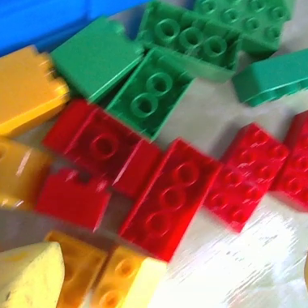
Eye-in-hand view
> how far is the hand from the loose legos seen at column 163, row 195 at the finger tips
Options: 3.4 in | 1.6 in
3.4 in
